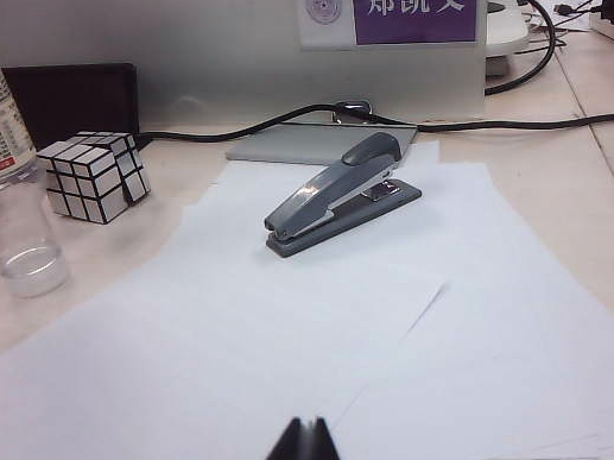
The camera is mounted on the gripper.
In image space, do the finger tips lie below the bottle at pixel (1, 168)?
Yes
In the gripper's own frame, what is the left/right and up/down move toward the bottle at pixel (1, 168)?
Left by 21.1 cm and down by 6.6 cm
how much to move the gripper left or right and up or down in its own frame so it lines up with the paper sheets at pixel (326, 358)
Left by 1.2 cm and down by 14.8 cm
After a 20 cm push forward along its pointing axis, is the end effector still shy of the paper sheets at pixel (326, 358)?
No
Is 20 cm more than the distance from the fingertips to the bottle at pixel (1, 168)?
No
